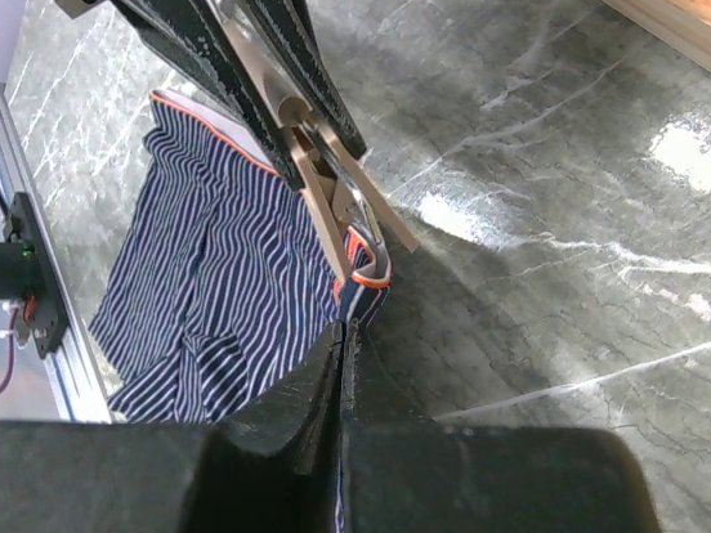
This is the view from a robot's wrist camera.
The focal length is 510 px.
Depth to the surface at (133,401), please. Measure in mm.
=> 377mm or so.
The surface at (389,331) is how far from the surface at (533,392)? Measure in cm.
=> 7.3cm
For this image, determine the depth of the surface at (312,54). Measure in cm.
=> Its depth is about 12.7cm.
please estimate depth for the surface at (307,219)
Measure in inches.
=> It's roughly 10.6in from the lens.
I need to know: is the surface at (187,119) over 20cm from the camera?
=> yes
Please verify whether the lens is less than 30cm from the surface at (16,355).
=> no
